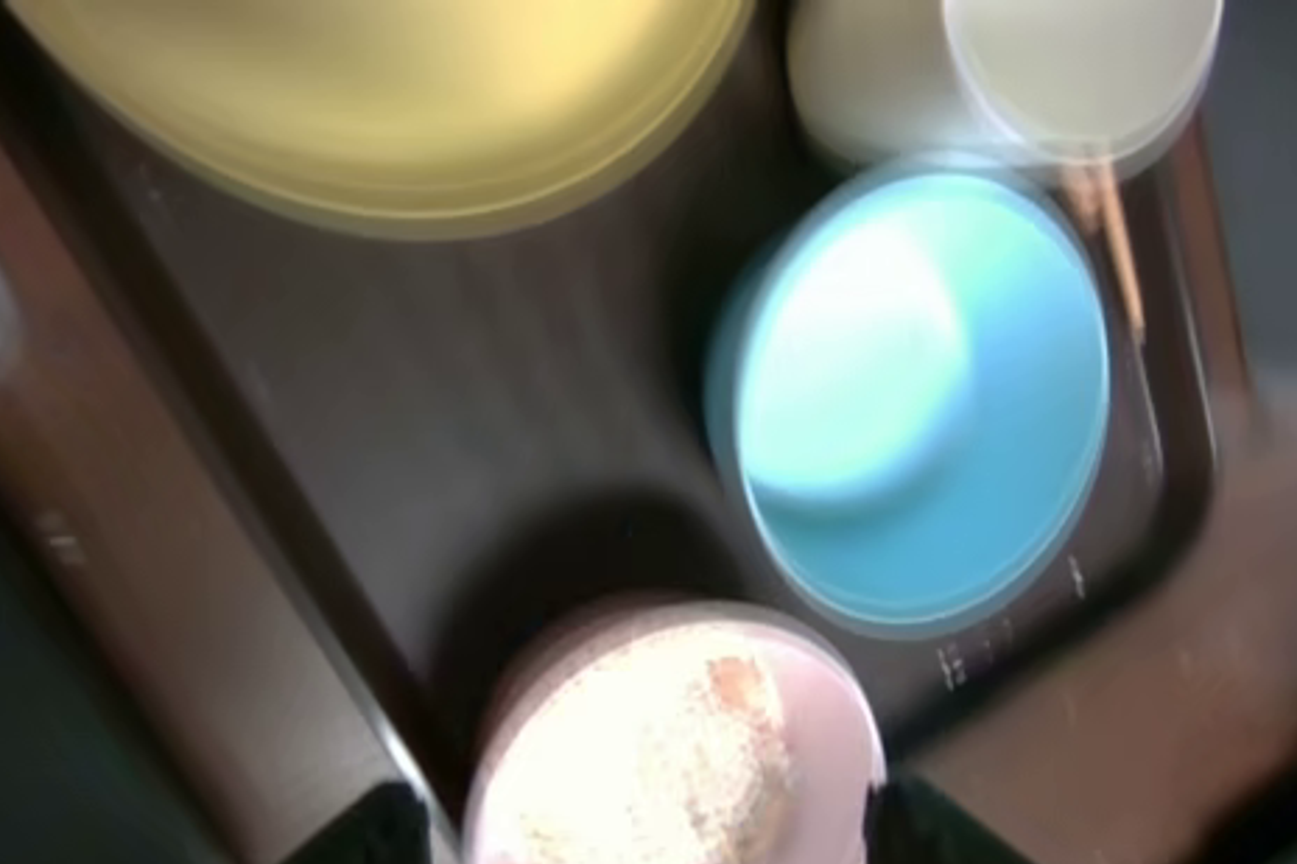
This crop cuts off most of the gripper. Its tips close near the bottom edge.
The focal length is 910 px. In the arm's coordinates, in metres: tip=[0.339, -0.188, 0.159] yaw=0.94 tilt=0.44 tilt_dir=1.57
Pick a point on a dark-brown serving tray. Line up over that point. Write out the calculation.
Dark-brown serving tray: at (443, 390)
Spot straight below the gripper: (415, 512)
Offset right in the image: about 0.008 m
Offset up in the image: about 0.033 m
Image right, in the arm's axes = (cos(yaw), sin(yaw)) = (cos(0.94), sin(0.94)) = (0.590, 0.808)
Image up, in the arm's axes = (-sin(yaw), cos(yaw)) = (-0.808, 0.590)
Move = offset right * image right + offset up * image up = 0.008 * (0.590, 0.808) + 0.033 * (-0.808, 0.590) = (-0.022, 0.026) m
Goal = tip + move = (0.339, -0.188) + (-0.022, 0.026) = (0.317, -0.162) m
Distance to move = sqrt((-0.022)^2 + 0.026^2) = 0.034 m
Lined up to begin with (within 0.02 m)? 0.034 >= 0.02, so no
